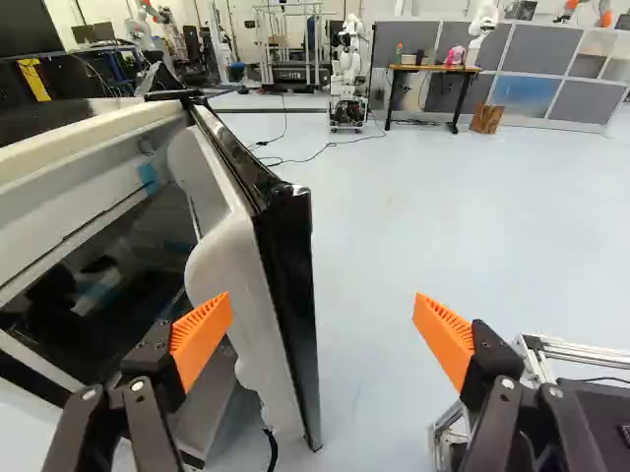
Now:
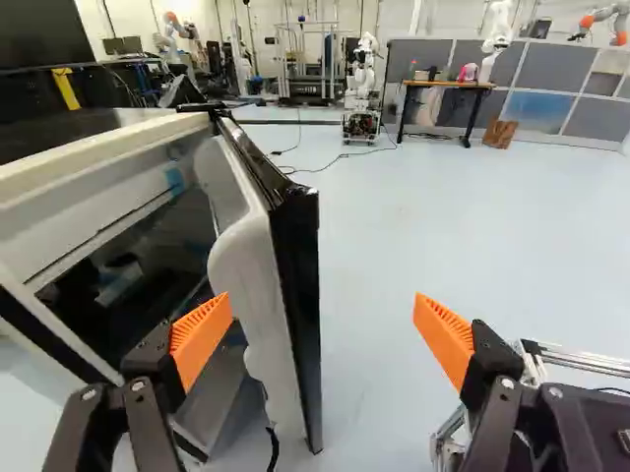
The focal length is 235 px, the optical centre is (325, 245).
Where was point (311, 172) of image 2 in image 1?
[298, 163]
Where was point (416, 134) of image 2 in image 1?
[404, 120]
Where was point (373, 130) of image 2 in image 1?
[361, 117]
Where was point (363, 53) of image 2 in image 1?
[348, 36]
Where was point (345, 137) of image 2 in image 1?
[331, 125]
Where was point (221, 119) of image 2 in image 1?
[195, 107]
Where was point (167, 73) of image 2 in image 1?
[143, 60]
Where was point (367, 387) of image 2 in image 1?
[364, 381]
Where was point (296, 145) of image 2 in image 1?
[282, 134]
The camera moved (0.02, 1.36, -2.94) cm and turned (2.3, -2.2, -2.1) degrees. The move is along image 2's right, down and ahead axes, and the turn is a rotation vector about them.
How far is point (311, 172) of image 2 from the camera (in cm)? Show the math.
Match in image 1: (298, 163)
Lens distortion: small
With the camera's turn undone = (298, 163) rotated by (-2.3, 2.2, 2.1) degrees = (310, 173)
Disparity in x = 310 − 311 = -1 px, too small to triangulate
Depth by eye ≈ 243.5 cm
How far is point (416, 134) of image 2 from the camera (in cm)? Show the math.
Match in image 1: (404, 120)
Lens distortion: small
With the camera's turn undone = (404, 120) rotated by (-2.3, 2.2, 2.1) degrees = (417, 133)
Disparity in x = 417 − 416 = 1 px, too small to triangulate
Depth by eye ≈ 366.7 cm
